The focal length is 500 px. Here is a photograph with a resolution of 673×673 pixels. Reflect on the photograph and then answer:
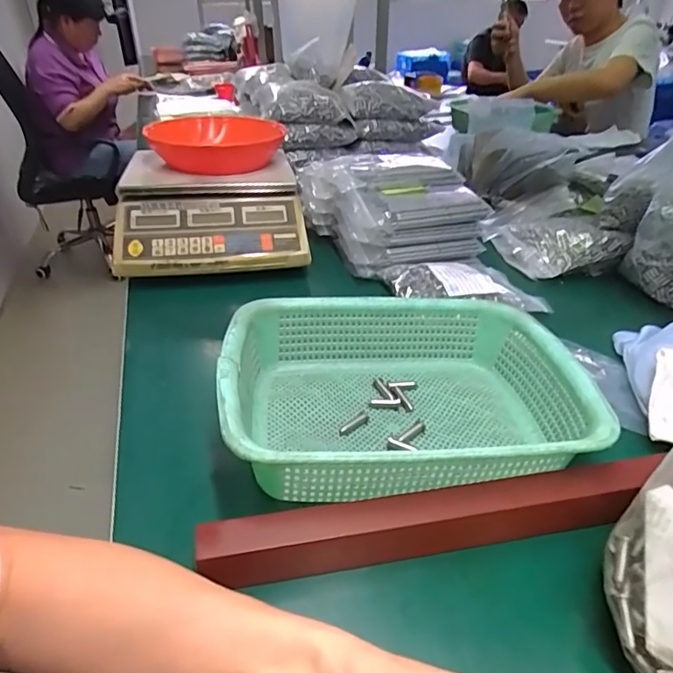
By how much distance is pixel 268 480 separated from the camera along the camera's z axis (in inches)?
13.91

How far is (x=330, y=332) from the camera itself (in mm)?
512

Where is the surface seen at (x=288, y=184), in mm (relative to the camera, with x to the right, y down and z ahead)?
(-69, -220, 726)

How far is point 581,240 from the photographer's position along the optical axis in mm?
714

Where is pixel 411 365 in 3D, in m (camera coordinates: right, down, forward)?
(0.079, 0.031, 0.531)

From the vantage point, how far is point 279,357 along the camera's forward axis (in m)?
0.509

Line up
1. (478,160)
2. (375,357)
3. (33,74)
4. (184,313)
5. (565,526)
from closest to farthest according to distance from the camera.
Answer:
(565,526)
(375,357)
(184,313)
(478,160)
(33,74)

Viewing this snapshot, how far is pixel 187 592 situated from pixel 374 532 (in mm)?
119

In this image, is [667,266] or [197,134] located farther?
[197,134]

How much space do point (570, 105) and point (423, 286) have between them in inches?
40.04

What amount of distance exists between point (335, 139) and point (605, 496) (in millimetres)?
847

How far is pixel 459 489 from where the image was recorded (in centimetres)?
35.9

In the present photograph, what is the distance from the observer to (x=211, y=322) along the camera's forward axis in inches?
24.41

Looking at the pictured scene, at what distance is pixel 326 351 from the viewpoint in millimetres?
520

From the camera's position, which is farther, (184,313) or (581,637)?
(184,313)

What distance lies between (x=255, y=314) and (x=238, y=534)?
0.706 ft

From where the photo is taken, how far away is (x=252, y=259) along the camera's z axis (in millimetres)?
677

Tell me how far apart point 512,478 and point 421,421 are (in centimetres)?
10.6

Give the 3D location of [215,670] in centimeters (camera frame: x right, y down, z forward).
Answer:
(-6.0, 16.6, 25.0)

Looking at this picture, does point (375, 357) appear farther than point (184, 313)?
No

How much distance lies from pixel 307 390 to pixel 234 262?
26.0 cm

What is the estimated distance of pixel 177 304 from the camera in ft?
2.126

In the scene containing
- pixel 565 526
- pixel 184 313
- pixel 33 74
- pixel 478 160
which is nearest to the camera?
pixel 565 526
